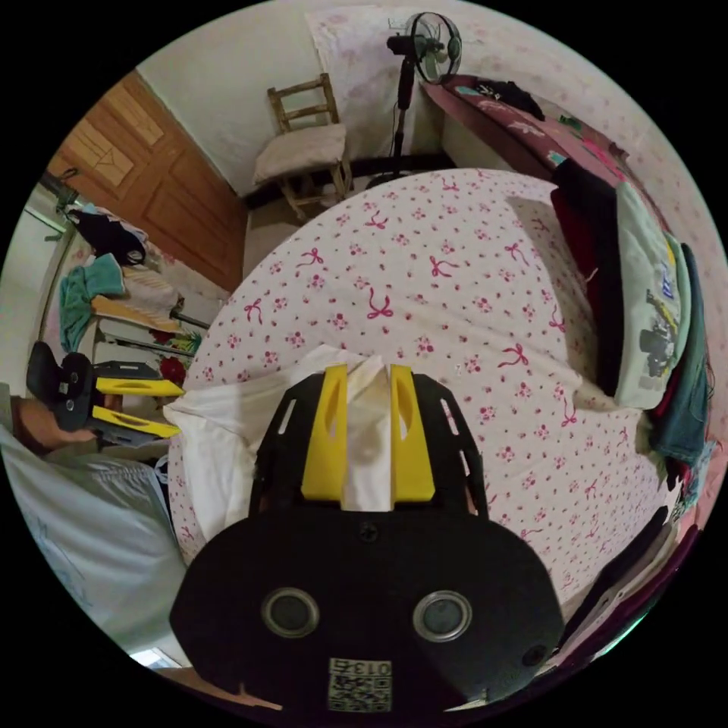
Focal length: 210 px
Give me the depth of the point at (497, 315).
(A) 322 millimeters
(B) 94 millimeters
(C) 598 millimeters
(D) 174 millimeters
D
how far away is the point at (528, 340) from the camera in this shot
(A) 167 millimeters
(B) 237 millimeters
A
Please report the distance between the lens and the point at (524, 514).
(A) 56 millimeters
(B) 149 millimeters
(C) 91 millimeters
(D) 242 millimeters
B
Based on this photo, what's the distance between the point at (528, 340) and the point at (497, 315)?
(A) 133 millimeters
(B) 73 millimeters
(C) 22 millimeters
(D) 40 millimeters
D
What depth does the camera see the point at (401, 538) at?
(A) 12 millimeters
(B) 43 millimeters
(C) 28 millimeters
(D) 18 millimeters
B
Range to the point at (415, 345)?
(A) 98 millimeters
(B) 179 millimeters
B
How far into the scene is the point at (435, 331), counting from the camera?
(A) 50 millimeters
(B) 178 millimeters
(C) 77 millimeters
(D) 117 millimeters
B
